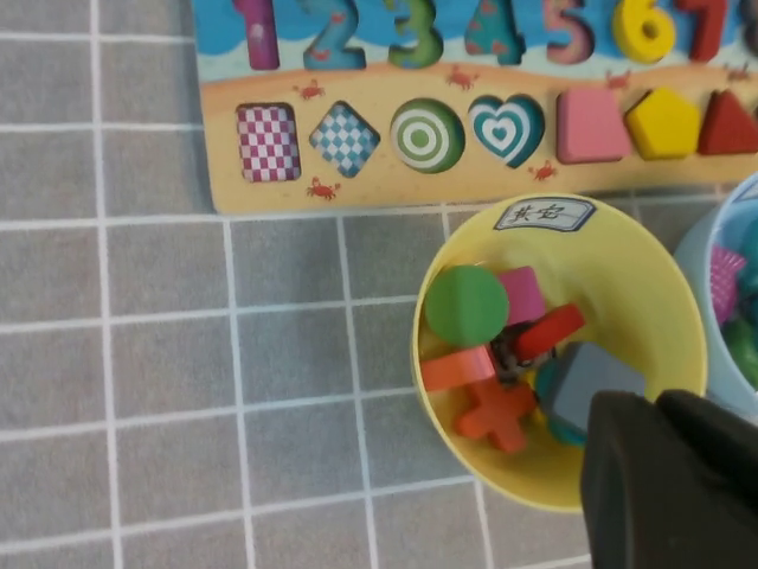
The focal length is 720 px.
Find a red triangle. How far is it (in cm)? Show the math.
Position in the image: (730, 129)
Edge pixels: (728, 90), (728, 153)
Span in the image = 153 - 90 = 63 px
Physical span ≈ 3.2 cm
Distance from the camera = focal length × physical span / span in the image = 720 × 3.2 / 63 = 36.6 cm
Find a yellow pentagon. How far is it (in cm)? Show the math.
Position in the image: (665, 123)
Edge pixels: (627, 123), (700, 123)
Span in the image = 700 - 627 = 73 px
Physical span ≈ 3.6 cm
Distance from the camera = focal length × physical span / span in the image = 720 × 3.6 / 73 = 35.5 cm
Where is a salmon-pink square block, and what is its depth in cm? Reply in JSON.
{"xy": [593, 135], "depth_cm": 32.9}
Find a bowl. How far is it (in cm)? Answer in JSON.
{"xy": [593, 257], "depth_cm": 30.3}
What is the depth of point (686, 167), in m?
0.345
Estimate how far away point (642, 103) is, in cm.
33.9
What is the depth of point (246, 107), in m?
0.301
